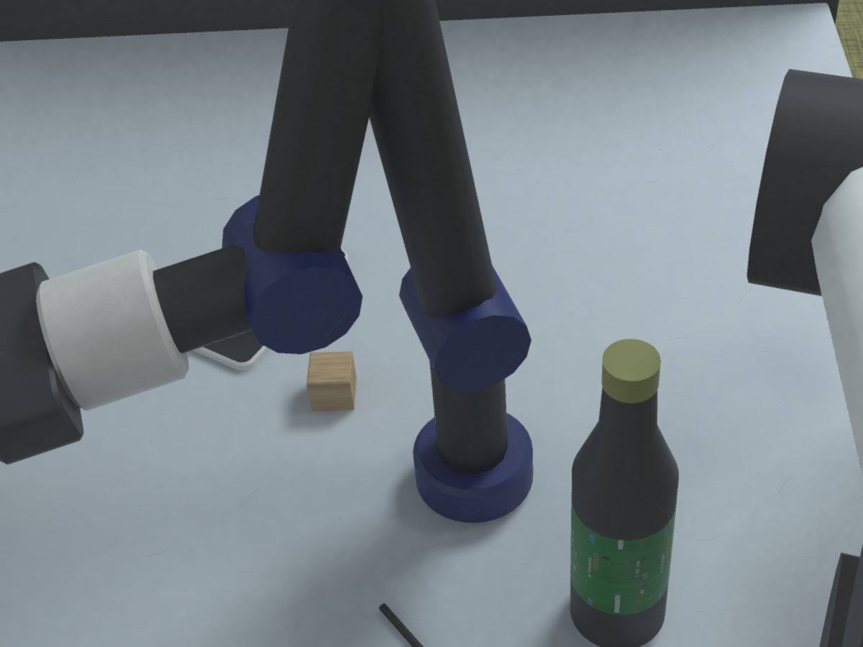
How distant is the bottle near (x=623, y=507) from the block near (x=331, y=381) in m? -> 0.297
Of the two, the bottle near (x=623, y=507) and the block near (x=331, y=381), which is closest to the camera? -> bottle
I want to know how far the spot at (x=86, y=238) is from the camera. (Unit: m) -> 1.175
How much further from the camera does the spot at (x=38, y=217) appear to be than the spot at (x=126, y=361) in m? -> 0.469
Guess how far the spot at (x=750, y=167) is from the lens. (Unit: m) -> 1.186
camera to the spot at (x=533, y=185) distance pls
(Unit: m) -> 1.187
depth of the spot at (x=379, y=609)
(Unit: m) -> 0.898
